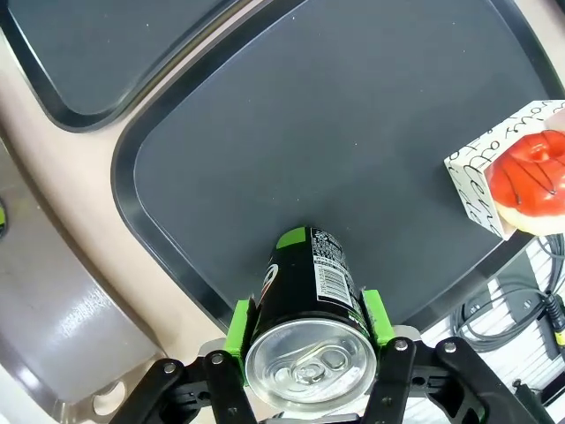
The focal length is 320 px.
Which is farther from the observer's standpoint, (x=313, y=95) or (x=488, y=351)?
(x=488, y=351)

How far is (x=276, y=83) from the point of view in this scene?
19.8cm

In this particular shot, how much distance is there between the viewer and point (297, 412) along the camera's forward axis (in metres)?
0.109

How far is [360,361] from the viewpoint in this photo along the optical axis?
0.352ft

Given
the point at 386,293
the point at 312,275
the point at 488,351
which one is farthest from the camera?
the point at 488,351

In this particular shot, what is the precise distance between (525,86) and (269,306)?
254mm

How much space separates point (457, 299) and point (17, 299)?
453 mm

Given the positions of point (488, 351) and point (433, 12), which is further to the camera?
point (488, 351)

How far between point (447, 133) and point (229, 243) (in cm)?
17.9

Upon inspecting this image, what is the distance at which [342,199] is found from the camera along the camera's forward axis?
221 millimetres

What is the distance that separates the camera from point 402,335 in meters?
0.106

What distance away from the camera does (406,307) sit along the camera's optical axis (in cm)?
24.8

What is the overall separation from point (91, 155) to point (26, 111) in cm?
9.4

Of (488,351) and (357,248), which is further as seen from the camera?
(488,351)

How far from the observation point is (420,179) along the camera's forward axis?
0.708 ft

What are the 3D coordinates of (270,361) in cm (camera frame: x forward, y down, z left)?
(11.0, 4.9, 0.7)

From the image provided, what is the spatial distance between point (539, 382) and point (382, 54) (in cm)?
73.8

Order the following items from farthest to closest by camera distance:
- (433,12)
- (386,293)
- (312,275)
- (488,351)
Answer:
(488,351) → (386,293) → (433,12) → (312,275)

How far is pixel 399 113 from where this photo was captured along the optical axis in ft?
0.663

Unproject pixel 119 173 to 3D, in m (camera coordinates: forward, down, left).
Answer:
(0.212, -0.040, 0.125)

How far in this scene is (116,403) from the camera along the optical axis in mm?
294

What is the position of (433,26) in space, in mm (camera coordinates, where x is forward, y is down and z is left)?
(180, -145, -104)

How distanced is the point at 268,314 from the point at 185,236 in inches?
5.36
